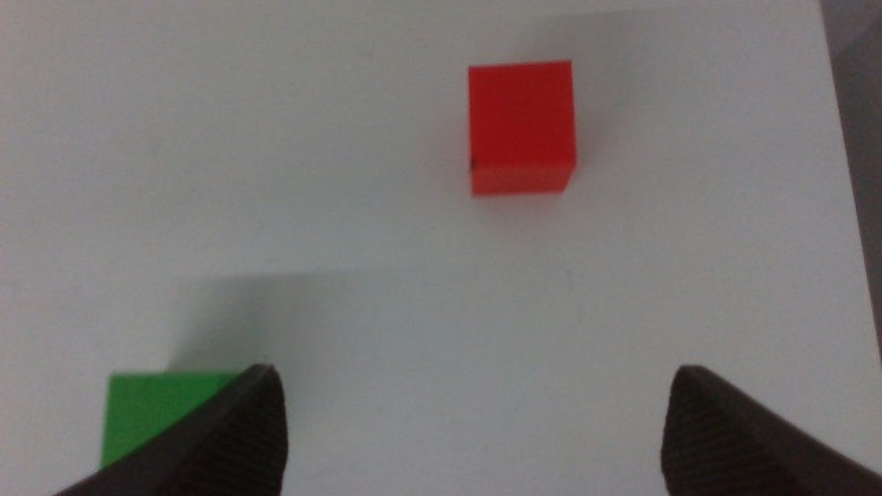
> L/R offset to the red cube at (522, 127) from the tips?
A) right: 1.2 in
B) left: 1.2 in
A
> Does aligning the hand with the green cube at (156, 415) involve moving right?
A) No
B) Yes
A
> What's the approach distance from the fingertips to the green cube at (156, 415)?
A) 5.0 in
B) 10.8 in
A
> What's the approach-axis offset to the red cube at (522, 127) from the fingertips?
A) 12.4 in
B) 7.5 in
B
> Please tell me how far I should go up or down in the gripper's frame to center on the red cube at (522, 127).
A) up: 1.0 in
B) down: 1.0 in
A
